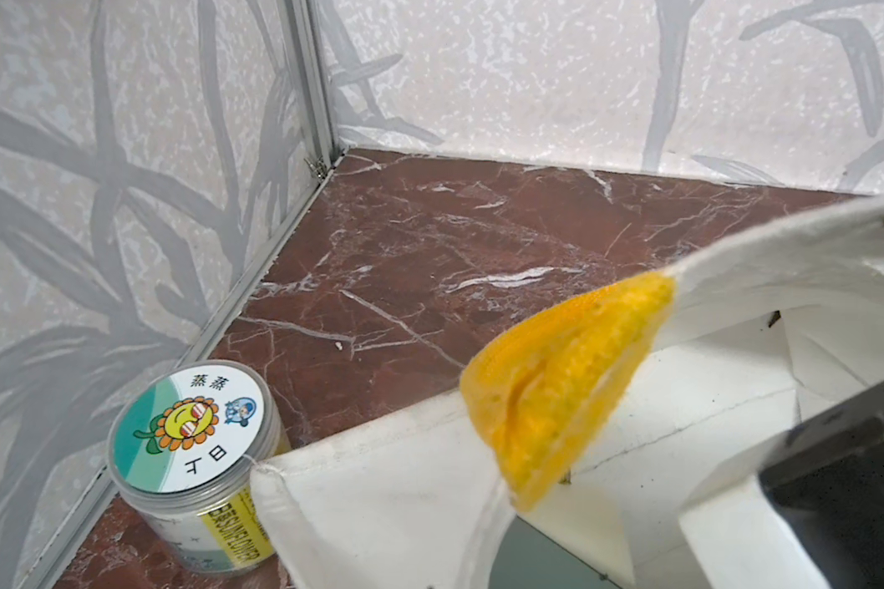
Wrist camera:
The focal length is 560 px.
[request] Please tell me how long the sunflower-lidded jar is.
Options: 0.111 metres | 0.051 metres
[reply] 0.111 metres
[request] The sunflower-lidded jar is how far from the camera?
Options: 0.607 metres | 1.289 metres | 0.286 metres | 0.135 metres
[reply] 0.286 metres
